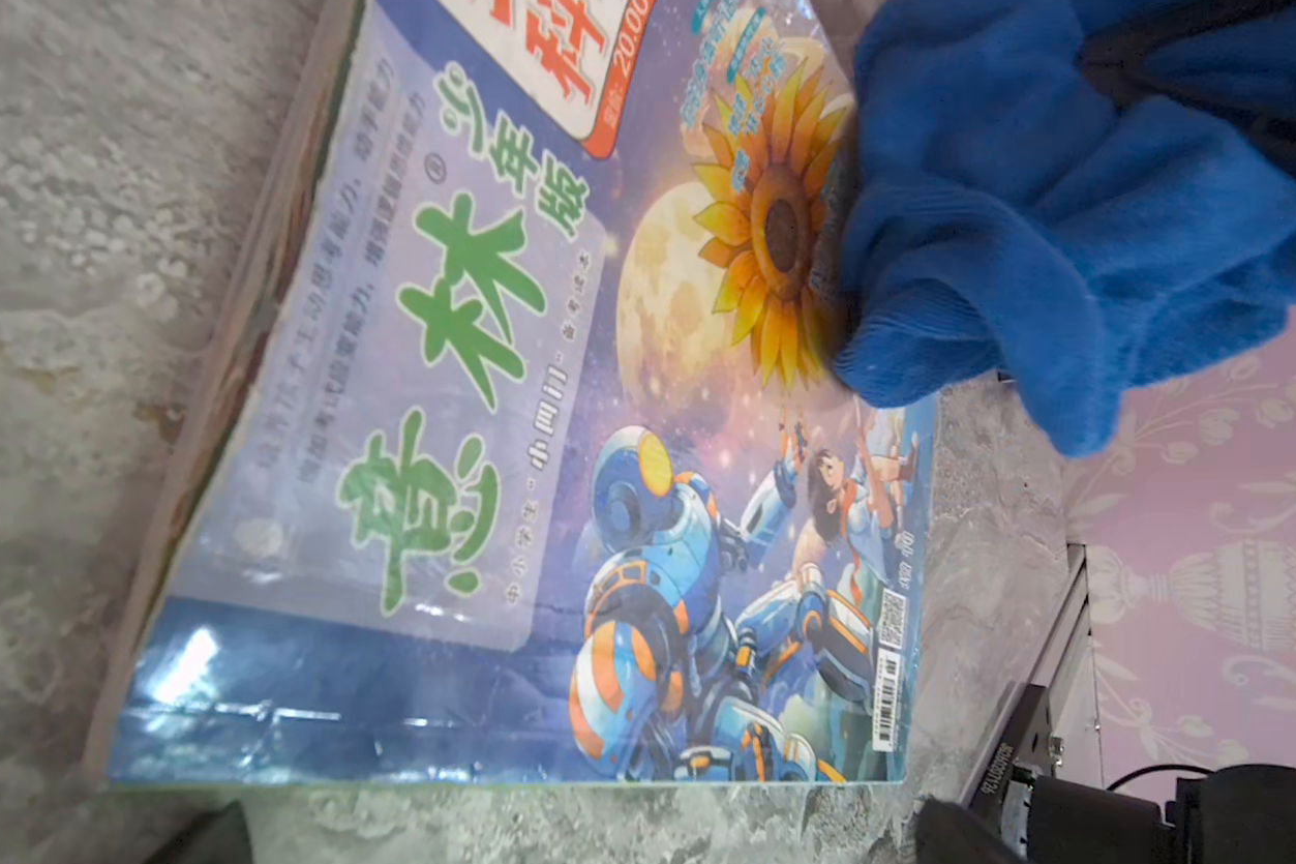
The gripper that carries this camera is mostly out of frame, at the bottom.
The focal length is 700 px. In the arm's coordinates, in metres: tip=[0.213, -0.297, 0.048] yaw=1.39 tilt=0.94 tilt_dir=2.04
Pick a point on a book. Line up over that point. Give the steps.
Book: pixel (537, 537)
Going straight down, the gripper lands at: (438, 773)
Offset right in the picture: about 0.022 m
Offset up in the picture: about 0.037 m
Picture right, in the arm's axes = (cos(yaw), sin(yaw)) = (cos(1.39), sin(1.39)) = (0.180, 0.984)
Picture up, in the arm's axes = (-sin(yaw), cos(yaw)) = (-0.984, 0.180)
Move = offset right * picture right + offset up * picture up = 0.022 * (0.180, 0.984) + 0.037 * (-0.984, 0.180) = (-0.032, 0.028) m
New position = tip + move = (0.213, -0.297) + (-0.032, 0.028) = (0.181, -0.269) m
Distance to move = sqrt((-0.032)^2 + 0.028^2) = 0.043 m
Lined up before moving (within 0.02 m)? 0.043 >= 0.02, so no
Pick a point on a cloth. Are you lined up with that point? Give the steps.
Cloth: pixel (1075, 243)
Going straight down, the gripper lands at: (438, 773)
Offset right in the picture: about 0.141 m
Offset up in the picture: about 0.101 m
Picture right, in the arm's axes = (cos(yaw), sin(yaw)) = (cos(1.39), sin(1.39)) = (0.180, 0.984)
Picture up, in the arm's axes = (-sin(yaw), cos(yaw)) = (-0.984, 0.180)
Move = offset right * picture right + offset up * picture up = 0.141 * (0.180, 0.984) + 0.101 * (-0.984, 0.180) = (-0.074, 0.157) m
New position = tip + move = (0.213, -0.297) + (-0.074, 0.157) = (0.139, -0.140) m
Distance to move = sqrt((-0.074)^2 + 0.157^2) = 0.174 m
Lined up (within 0.02 m)? 0.174 >= 0.02, so no
